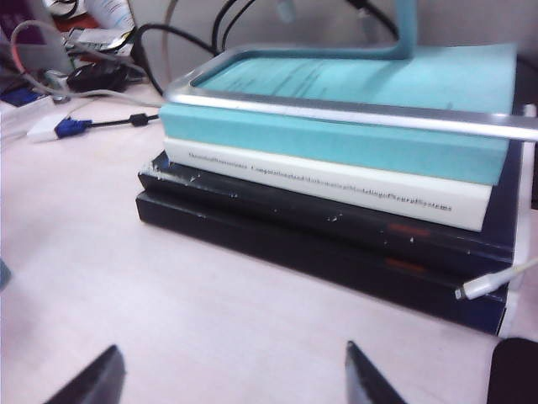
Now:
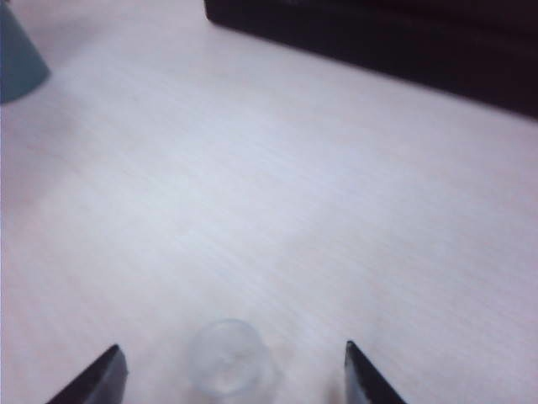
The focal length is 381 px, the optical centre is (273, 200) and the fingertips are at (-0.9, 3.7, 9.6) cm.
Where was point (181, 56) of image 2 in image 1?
[121, 253]
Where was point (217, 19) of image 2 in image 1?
[148, 220]
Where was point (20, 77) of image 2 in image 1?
out of view
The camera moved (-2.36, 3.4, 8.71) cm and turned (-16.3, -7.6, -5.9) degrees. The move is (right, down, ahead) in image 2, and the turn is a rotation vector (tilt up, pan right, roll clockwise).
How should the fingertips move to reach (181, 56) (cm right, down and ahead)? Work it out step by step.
In image 1: (121, 253)
Lens distortion: small
With the camera's turn undone = (121, 253) rotated by (16.3, 7.6, 5.9) degrees = (177, 131)
Shift in y = 131 − 56 = 75 px
Pixels from centre = 131 − 200 = -69 px
Depth = (focal length × move down − pixels from centre × move ahead) ÷ shift = (381 × 3.4 − (-69) × 8.71) ÷ 75 = (1295.4 − (-600.99)) ÷ 75 = 1896.39 ÷ 75 = 25.3 cm
Right of the camera = (x − centre x) × depth ÷ focal length = (181 − 273) × 25.3 ÷ 381 = -6.1 cm
Down from the camera = (y − centre y) × depth ÷ focal length = (56 − 200) × 25.3 ÷ 381 = -9.6 cm
Offset = (right, down, depth) − fingertips = (-6.1, -9.6, 25.3) − (-0.9, 3.7, 9.6) = (-5.2, -13.3, 15.7) cm
Between the fingers? no
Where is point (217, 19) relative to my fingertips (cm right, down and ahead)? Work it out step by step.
In image 1: (148, 220)
Lens distortion: small
With the camera's turn undone = (148, 220) rotated by (16.3, 7.6, 5.9) degrees = (204, 101)
Shift in y = 101 − 19 = 82 px
Pixels from centre = 101 − 200 = -99 px
Depth = (focal length × move down − pixels from centre × move ahead) ÷ shift = (381 × 3.4 − (-99) × 8.71) ÷ 82 = (1295.4 − (-862.29)) ÷ 82 = 2157.69 ÷ 82 = 26.3 cm
Right of the camera = (x − centre x) × depth ÷ focal length = (217 − 273) × 26.3 ÷ 381 = -3.9 cm
Down from the camera = (y − centre y) × depth ÷ focal length = (19 − 200) × 26.3 ÷ 381 = -12.5 cm
Offset = (right, down, depth) − fingertips = (-3.9, -12.5, 26.3) − (-0.9, 3.7, 9.6) = (-3.0, -16.2, 16.7) cm
Between the fingers? no
